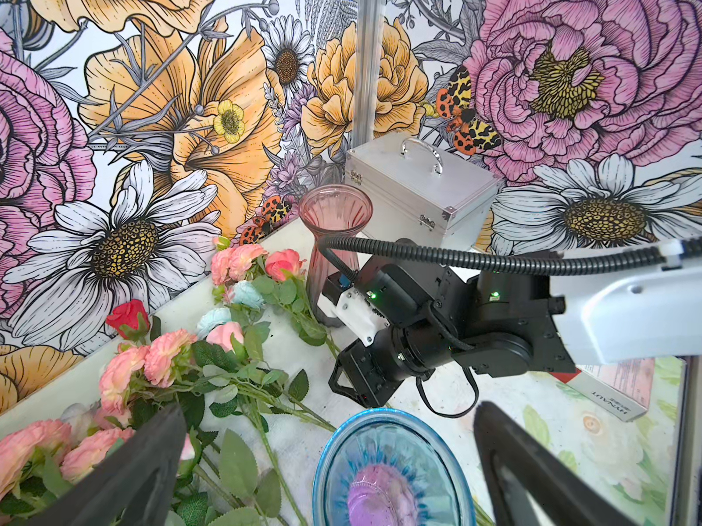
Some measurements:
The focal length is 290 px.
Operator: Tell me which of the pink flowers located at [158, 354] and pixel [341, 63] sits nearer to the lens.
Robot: the pink flowers located at [158, 354]
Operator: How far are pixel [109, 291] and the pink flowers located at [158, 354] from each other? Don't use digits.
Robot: eighteen centimetres
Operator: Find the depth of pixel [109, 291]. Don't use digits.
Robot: forty-six centimetres
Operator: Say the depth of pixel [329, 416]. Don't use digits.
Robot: forty-three centimetres
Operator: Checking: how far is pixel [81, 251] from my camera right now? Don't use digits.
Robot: forty centimetres
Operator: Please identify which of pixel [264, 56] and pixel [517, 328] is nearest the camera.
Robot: pixel [517, 328]
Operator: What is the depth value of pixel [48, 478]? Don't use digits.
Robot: twenty-eight centimetres
